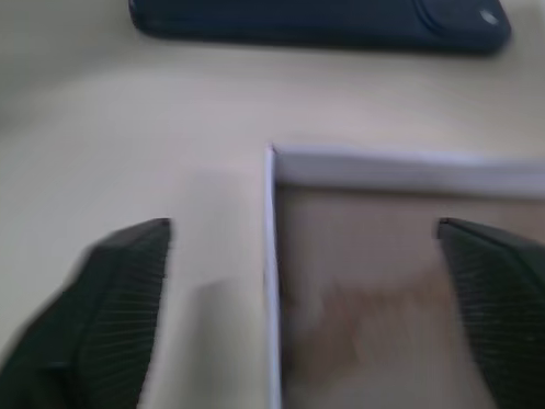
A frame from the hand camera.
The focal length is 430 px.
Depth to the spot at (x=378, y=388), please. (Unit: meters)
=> 0.113 meters
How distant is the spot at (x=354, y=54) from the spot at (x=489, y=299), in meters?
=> 0.129 meters
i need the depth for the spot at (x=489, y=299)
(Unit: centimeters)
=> 8.0 centimeters
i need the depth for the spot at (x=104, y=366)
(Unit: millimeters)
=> 63 millimeters
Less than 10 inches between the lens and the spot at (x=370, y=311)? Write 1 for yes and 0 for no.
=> 1
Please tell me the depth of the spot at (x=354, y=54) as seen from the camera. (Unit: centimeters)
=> 18.0 centimeters
